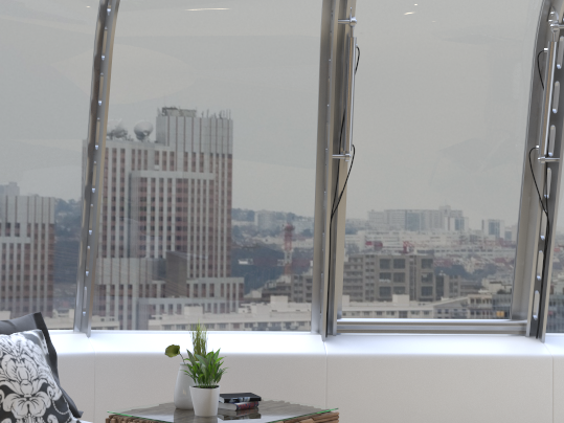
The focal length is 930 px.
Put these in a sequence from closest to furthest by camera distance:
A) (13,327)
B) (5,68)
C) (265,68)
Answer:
(13,327)
(5,68)
(265,68)

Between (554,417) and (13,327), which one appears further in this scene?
(554,417)

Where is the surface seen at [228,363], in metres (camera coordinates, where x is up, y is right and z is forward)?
(-1.02, -0.36, 6.18)

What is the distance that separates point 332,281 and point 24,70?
2530 millimetres

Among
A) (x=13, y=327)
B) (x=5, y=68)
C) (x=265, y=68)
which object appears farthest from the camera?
(x=265, y=68)

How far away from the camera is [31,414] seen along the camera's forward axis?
4.22 metres

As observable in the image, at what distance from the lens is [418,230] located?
260 inches

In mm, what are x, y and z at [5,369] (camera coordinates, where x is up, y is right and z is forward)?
(-719, -1262, 4231)

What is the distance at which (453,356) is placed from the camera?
6.26 metres

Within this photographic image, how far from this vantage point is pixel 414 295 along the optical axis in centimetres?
670

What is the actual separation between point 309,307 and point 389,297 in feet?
1.93

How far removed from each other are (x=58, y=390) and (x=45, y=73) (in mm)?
2433

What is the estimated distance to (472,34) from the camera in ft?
20.6

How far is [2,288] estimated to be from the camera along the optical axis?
6.26 meters

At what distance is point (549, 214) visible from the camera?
6357mm

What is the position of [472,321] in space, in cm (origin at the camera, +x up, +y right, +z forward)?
(-79, 136, 660)

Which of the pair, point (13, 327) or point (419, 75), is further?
point (419, 75)

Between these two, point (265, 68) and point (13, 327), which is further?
point (265, 68)

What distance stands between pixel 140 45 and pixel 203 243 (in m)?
1.43

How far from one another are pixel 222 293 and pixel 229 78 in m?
1.53

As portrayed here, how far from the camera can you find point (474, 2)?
20.2 ft

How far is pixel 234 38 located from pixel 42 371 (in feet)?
9.10

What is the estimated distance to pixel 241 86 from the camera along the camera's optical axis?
630 cm
